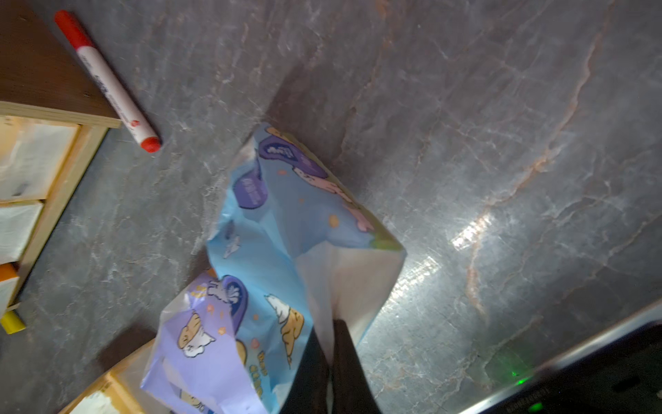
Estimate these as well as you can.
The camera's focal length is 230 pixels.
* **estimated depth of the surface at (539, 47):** 15.0 centimetres
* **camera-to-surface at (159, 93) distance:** 21.9 centimetres
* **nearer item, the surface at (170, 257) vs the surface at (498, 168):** the surface at (498, 168)
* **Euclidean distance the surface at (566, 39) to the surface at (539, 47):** 1.5 centimetres
